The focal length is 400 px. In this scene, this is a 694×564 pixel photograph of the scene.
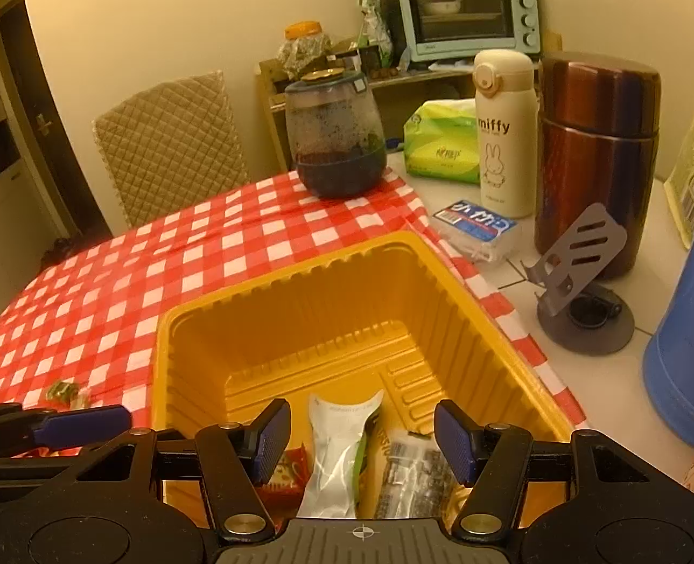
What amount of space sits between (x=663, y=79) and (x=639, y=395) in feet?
2.848

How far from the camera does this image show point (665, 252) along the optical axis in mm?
335

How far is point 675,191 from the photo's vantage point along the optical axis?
1.281ft

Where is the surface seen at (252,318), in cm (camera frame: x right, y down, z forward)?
(-7.4, 2.8, 30.7)

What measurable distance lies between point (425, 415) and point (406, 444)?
4.4 centimetres

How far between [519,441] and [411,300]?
8.97 inches

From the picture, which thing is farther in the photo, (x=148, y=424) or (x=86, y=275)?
(x=86, y=275)

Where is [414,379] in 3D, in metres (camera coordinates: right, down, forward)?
(0.049, 0.070, 0.282)

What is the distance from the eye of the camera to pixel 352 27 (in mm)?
1172

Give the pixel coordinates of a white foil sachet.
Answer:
(337,451)

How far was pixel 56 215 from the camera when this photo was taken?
8.440ft

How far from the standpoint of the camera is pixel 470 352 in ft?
0.763

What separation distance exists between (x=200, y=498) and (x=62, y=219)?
132.33 inches

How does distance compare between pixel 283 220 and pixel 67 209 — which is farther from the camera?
pixel 67 209

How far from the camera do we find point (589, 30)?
0.797 metres

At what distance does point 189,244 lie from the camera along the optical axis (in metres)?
0.516

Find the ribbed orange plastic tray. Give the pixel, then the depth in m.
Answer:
(310, 316), 0.317 m

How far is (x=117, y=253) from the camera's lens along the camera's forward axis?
0.573 metres

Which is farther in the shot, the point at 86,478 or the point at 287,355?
the point at 287,355
